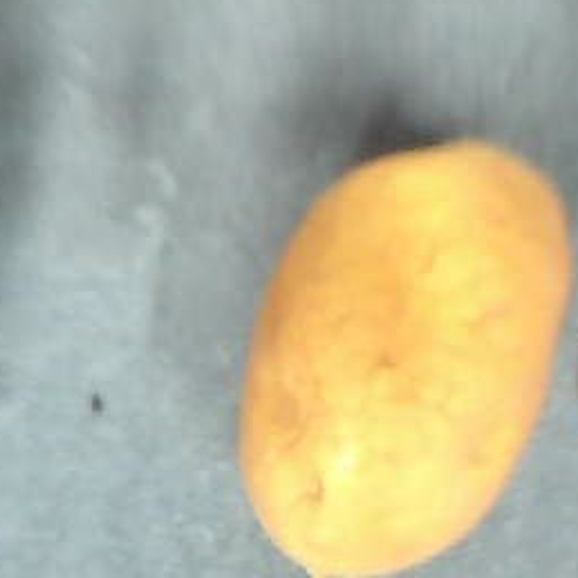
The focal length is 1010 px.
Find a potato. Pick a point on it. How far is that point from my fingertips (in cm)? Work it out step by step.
Where the fingertips would meet: at (270, 339), depth: about 13.4 cm
Potato: at (408, 352), depth: about 18.3 cm
Ahead = object depth - fingertip depth = 18.3 - 13.4 = 4.9 cm
Right of the fingertips: about 2.5 cm
Down from the fingertips: about 1.2 cm
Total distance = sqrt(ahead^2 + right^2 + down^2) = sqrt(4.9^2 + 2.5^2 + 1.2^2) = 5.6 cm
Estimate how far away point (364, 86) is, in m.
0.25
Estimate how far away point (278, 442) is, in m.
0.20
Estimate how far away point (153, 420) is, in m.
0.24
